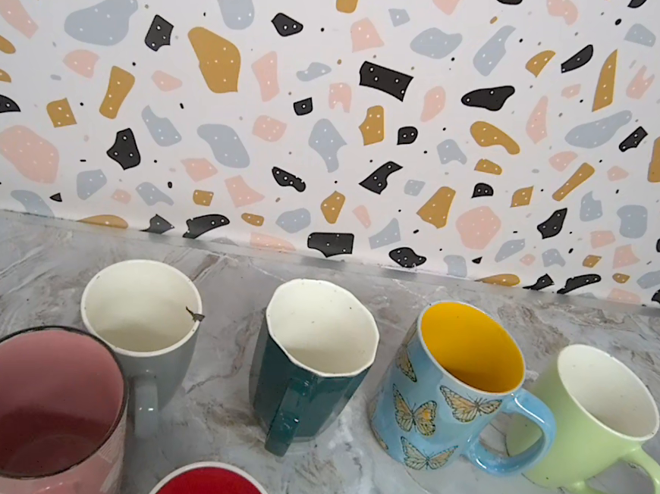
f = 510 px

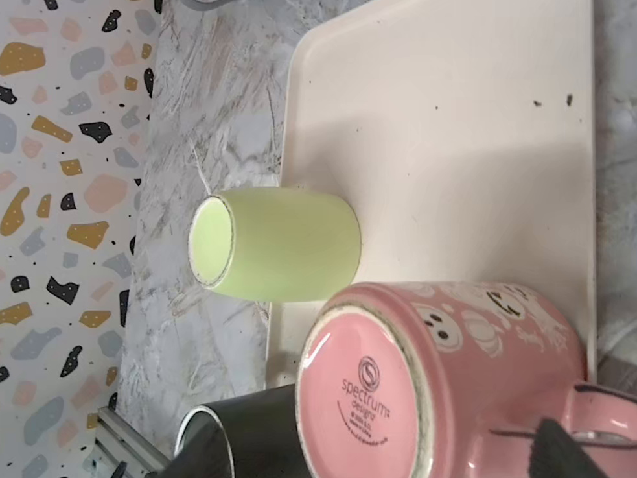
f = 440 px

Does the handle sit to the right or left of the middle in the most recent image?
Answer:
Right
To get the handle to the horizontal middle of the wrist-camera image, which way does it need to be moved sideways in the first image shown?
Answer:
Left
